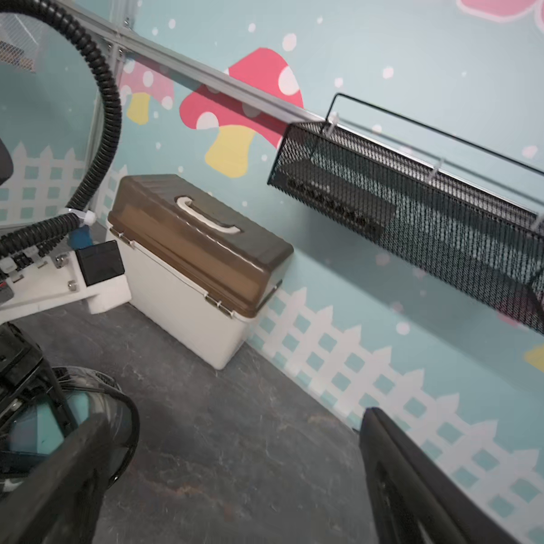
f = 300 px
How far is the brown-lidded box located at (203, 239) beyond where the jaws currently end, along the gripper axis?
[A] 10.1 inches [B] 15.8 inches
B
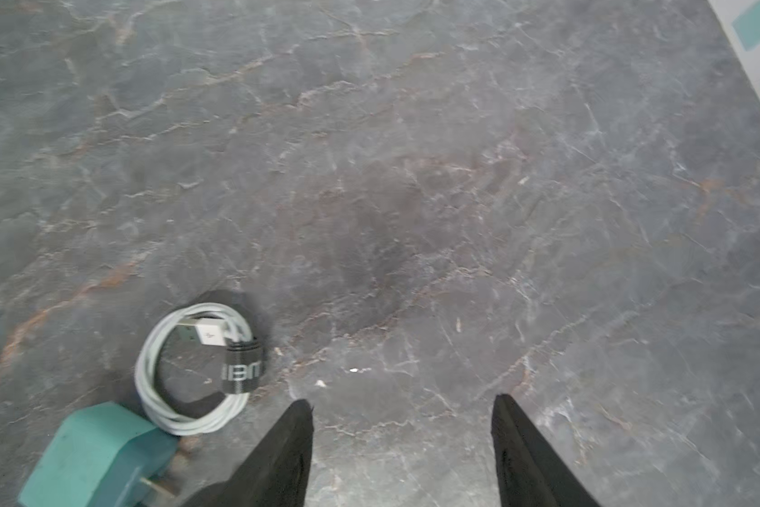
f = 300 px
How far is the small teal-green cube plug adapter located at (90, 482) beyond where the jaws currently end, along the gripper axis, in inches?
0.6 inches.
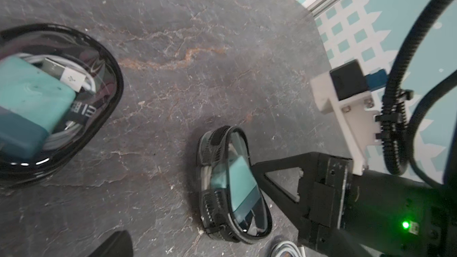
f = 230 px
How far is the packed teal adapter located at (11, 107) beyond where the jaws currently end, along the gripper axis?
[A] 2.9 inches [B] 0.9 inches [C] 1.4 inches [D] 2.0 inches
D
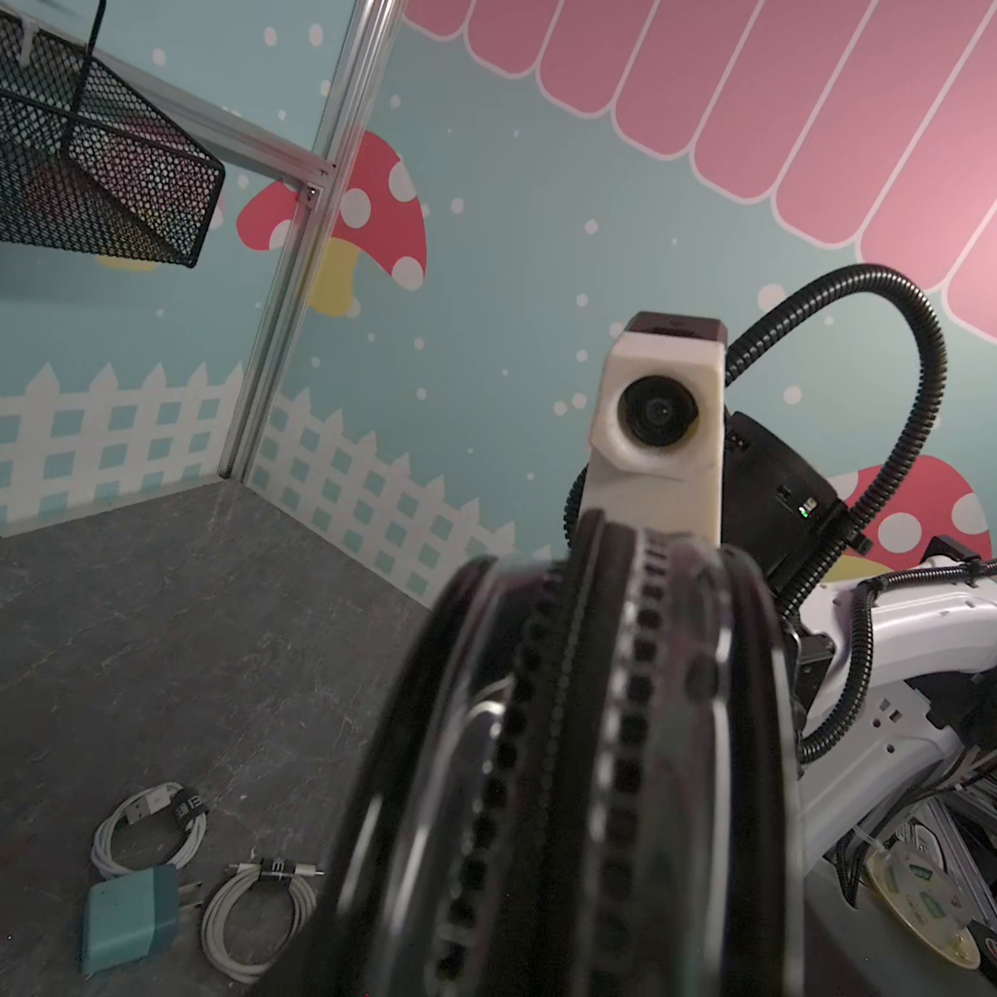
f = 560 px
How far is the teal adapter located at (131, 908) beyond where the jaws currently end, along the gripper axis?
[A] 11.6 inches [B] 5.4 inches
B
